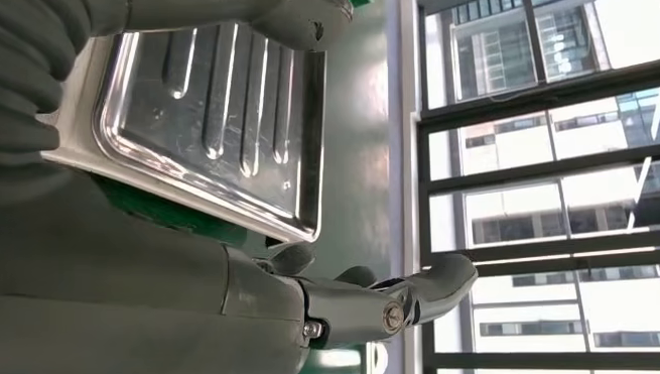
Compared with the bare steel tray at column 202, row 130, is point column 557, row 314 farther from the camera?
yes
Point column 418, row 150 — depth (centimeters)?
Its depth is about 378.5 cm.
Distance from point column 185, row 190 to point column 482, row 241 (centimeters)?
They're about 325.6 cm apart.
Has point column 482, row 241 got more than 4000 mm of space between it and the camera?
no
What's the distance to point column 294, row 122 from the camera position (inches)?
Point column 294, row 122 sits about 15.5 in away.
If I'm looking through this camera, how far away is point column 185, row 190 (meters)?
About 0.278 m.
